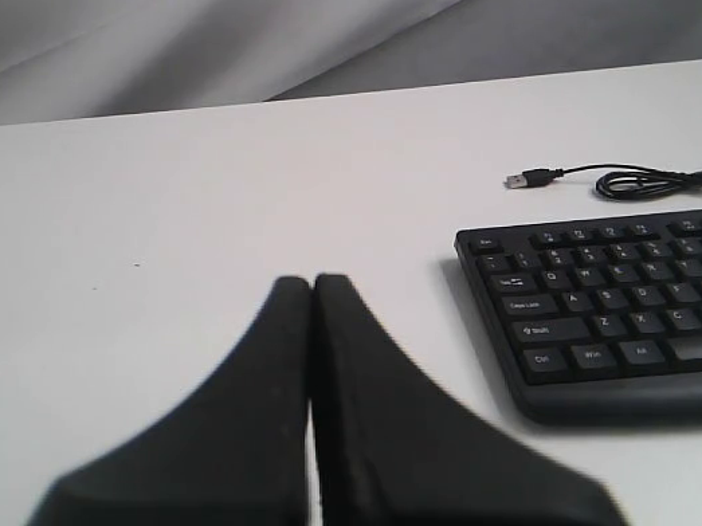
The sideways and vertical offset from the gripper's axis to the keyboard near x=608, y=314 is 162 millimeters to the right and 126 millimeters down.
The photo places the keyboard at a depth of 360 millimeters.
